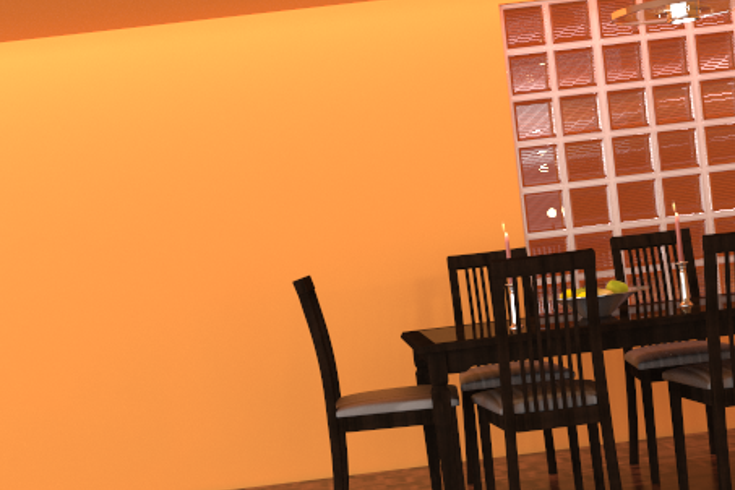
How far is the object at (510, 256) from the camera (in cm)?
433.7
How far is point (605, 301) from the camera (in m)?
4.40
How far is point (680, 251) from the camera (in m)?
4.42
